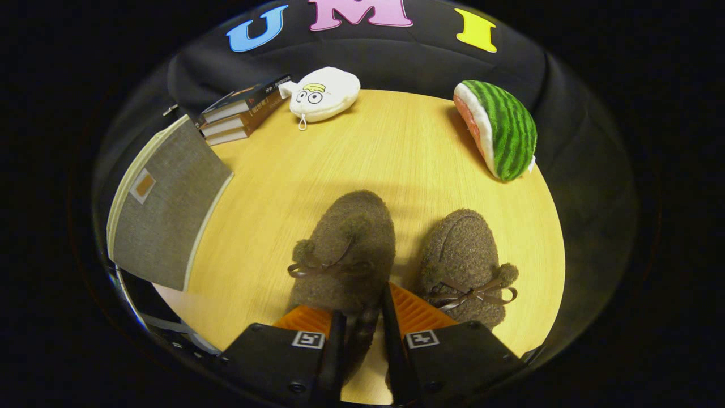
Distance to the point at x=430, y=123 exceeds distance to the white plush toy at x=324, y=93 by how much? Depth difference is 0.050m.
i need the depth for the round wooden table at x=397, y=148 The depth is 0.294m.
What is the distance between the round wooden table at x=397, y=148 and the white plush toy at x=324, y=93, measured point to point? Looks like 0.198m.
Depth of the watermelon-slice plush at x=501, y=128 from the viewer? About 0.193m.
in the picture how much farther away the point at x=319, y=78 is than the point at x=400, y=338 The point at x=319, y=78 sits 0.223m further back.
Ranking the point at x=444, y=231 and the point at x=494, y=127 by distance from the camera, which comes out farther? The more distant is the point at x=494, y=127.
What's the spatial distance between the point at x=319, y=78 and the watermelon-slice plush at x=501, y=128? It comes to 0.370m.
Estimate the camera's range to the point at x=496, y=217. 0.212m from the camera.
